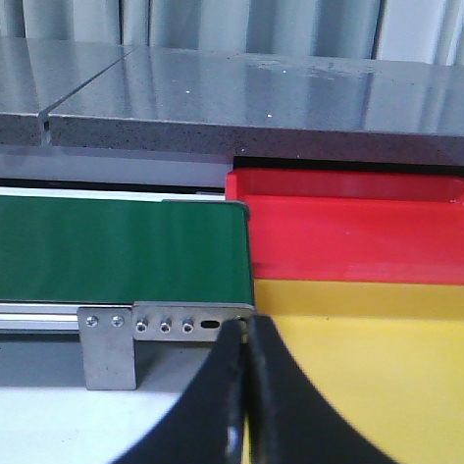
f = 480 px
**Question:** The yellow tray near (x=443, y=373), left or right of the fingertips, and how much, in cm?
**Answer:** 14.1 centimeters to the right

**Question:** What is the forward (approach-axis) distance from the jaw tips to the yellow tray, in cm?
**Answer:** roughly 19.9 centimeters

